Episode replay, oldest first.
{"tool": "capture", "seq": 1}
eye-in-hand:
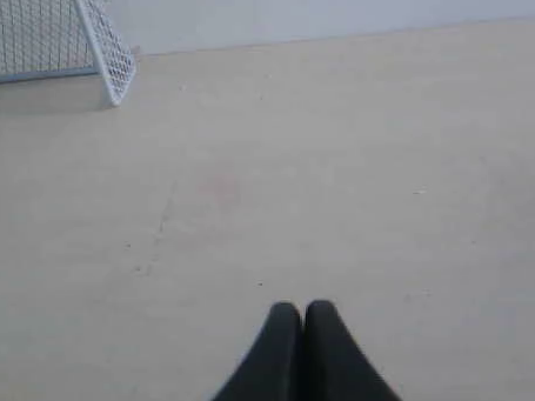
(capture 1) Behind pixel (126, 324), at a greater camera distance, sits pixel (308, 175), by 9.3 cm.
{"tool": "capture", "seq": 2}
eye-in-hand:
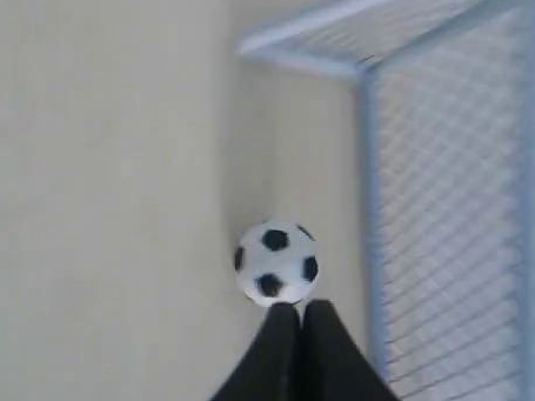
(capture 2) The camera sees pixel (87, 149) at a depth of 18.7 cm.
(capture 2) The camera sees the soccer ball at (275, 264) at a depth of 20.4 cm.
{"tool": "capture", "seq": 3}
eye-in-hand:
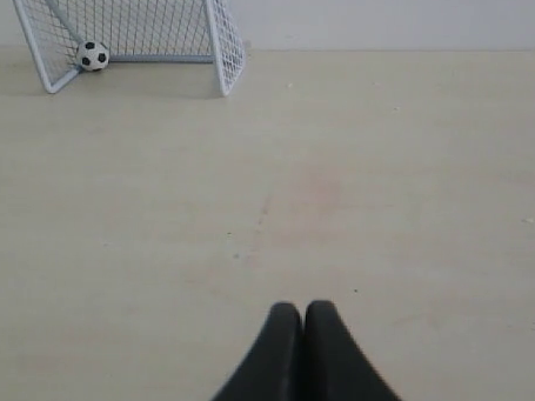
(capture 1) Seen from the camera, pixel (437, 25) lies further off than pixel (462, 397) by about 35.3 cm.
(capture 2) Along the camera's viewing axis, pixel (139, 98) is 19.7 cm out.
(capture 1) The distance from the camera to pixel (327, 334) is 10.0 cm.
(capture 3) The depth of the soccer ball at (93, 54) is 68.0 cm.
